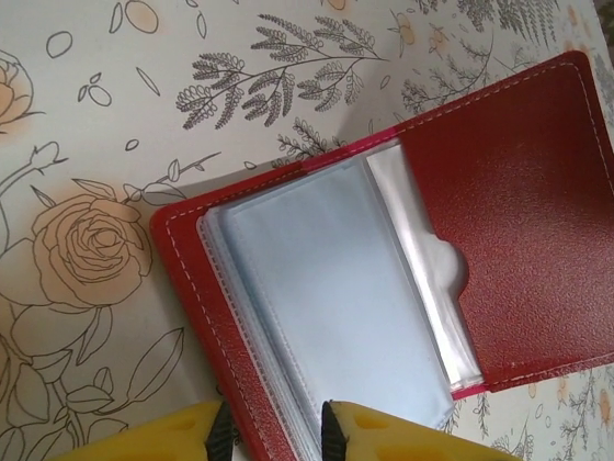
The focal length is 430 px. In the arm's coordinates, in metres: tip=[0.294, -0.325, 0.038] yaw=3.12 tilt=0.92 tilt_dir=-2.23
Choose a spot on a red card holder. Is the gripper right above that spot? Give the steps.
Red card holder: at (512, 164)
Spot straight below the gripper: (239, 415)
Gap right in the image ≈ 0.076 m
Gap up in the image ≈ 0.073 m
Image right, in the arm's axes = (cos(yaw), sin(yaw)) = (cos(3.12), sin(3.12)) = (-1.000, 0.022)
Image up, in the arm's axes = (-sin(yaw), cos(yaw)) = (-0.022, -1.000)
Move = gap right · image right + gap up · image up = 0.076 · (-1.000, 0.022) + 0.073 · (-0.022, -1.000) = (-0.078, -0.071) m
Goal = tip + move = (0.294, -0.325) + (-0.078, -0.071) = (0.216, -0.396) m
Distance to move = √((-0.078)² + (-0.071)²) = 0.105 m
Lined up (within 0.02 m)? 0.105 ≥ 0.02, so no
